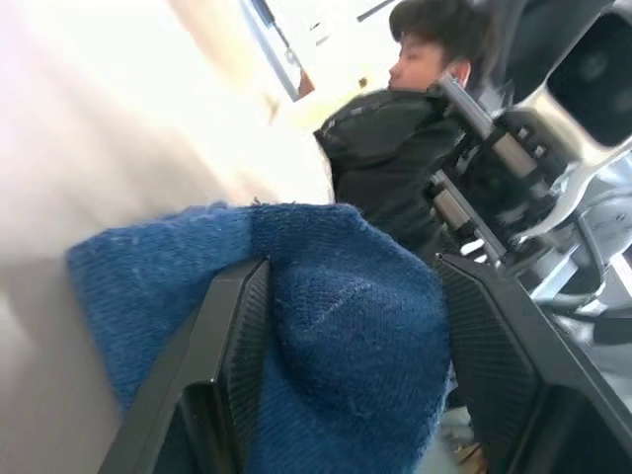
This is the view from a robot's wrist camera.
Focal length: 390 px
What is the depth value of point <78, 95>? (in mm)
101 mm
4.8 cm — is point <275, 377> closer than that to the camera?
no
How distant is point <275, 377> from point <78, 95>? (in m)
0.089 m
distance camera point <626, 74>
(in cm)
13.2 cm
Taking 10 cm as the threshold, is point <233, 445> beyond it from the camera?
no
